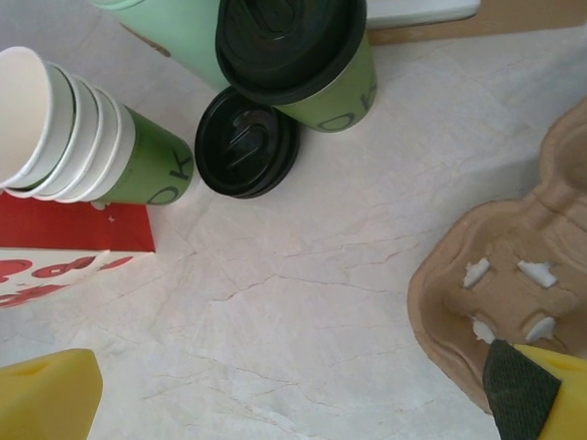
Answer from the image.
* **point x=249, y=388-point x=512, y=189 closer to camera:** point x=512, y=189
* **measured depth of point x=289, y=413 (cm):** 30.5
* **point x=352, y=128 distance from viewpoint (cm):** 30.9
